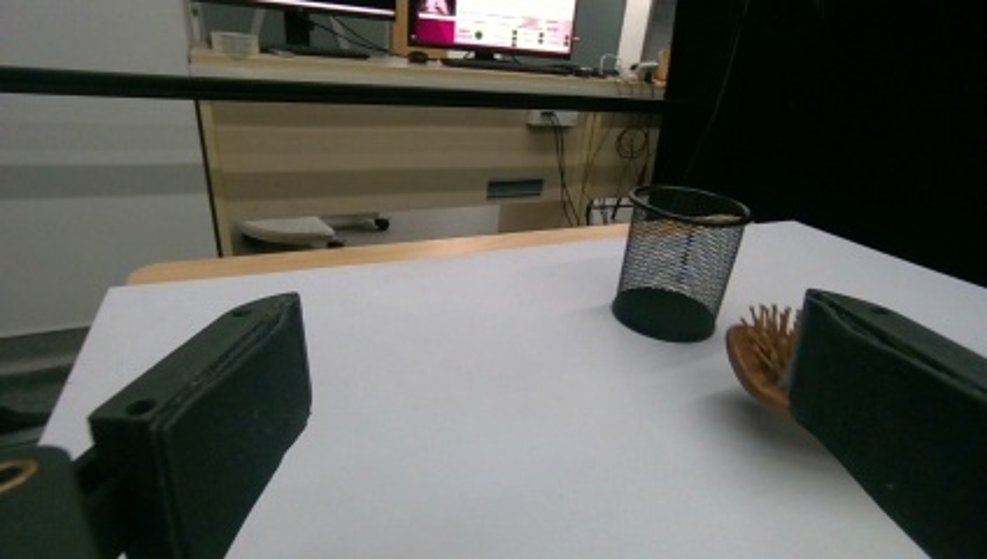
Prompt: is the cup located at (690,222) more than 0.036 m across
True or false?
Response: true

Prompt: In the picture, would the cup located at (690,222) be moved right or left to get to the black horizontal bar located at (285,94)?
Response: left

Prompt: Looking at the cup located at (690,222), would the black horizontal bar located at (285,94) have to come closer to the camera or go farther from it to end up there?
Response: closer

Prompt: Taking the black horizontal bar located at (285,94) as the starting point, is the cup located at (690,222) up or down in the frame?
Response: down

